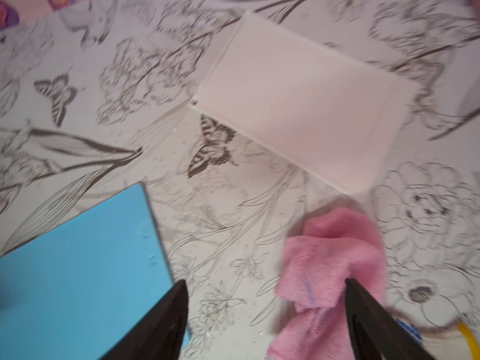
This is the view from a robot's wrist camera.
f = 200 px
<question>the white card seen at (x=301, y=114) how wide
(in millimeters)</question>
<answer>Probably around 152 mm.</answer>
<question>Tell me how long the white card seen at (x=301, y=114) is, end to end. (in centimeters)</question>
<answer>around 25.7 cm</answer>
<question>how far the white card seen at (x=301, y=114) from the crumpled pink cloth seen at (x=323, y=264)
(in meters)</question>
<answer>I get 0.167 m.</answer>
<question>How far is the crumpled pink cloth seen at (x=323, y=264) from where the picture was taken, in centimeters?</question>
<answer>18.1 cm, roughly.</answer>
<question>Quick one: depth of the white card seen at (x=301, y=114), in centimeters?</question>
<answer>It's roughly 26.0 cm from the lens.</answer>
